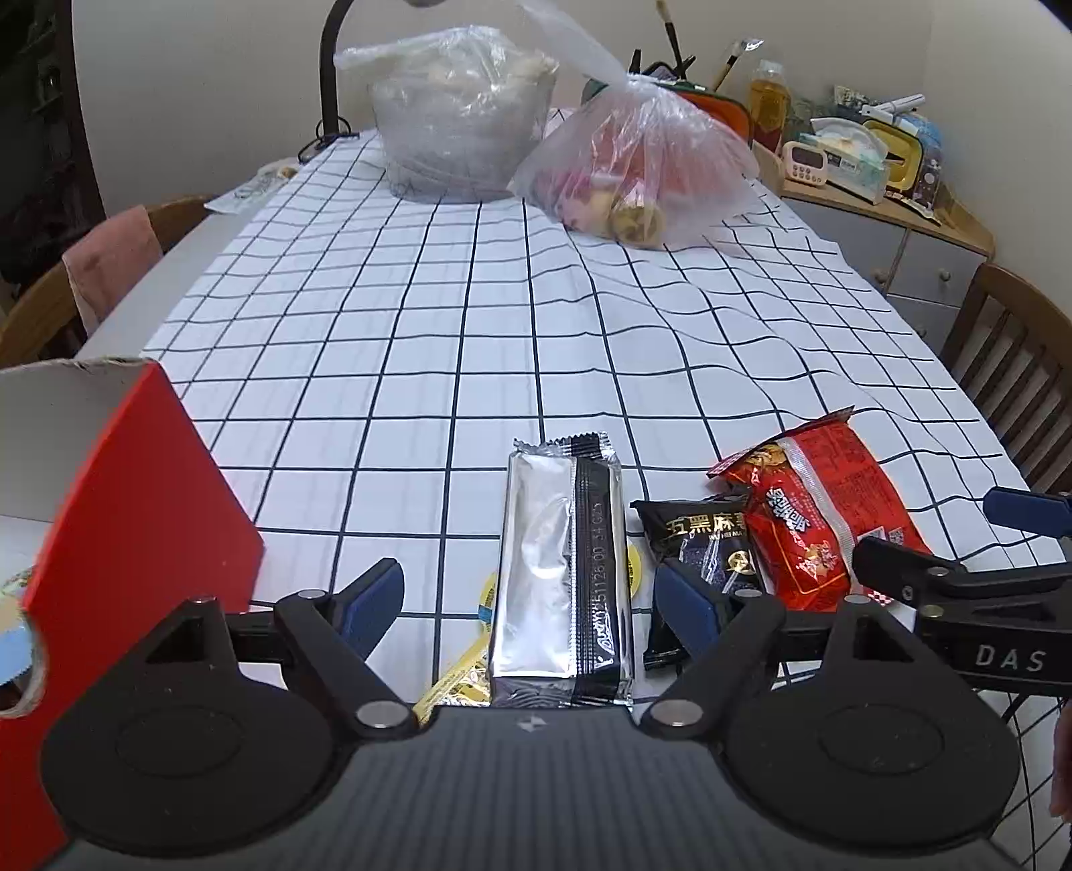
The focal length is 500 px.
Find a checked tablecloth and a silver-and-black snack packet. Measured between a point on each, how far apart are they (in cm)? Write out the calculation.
Checked tablecloth: at (415, 322), depth ≈ 33.1 cm
Silver-and-black snack packet: at (563, 570), depth ≈ 17.0 cm
Offset in the image plane ≈ 15.7 cm
Depth offset = 33.1 - 17.0 = 16.1 cm
Distance = √(offset in the image plane² + depth offset²) = √(15.7² + 16.1²) = 22.5 cm
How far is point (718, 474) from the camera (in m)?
0.230
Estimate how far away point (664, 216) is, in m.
0.409
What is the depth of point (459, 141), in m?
0.447
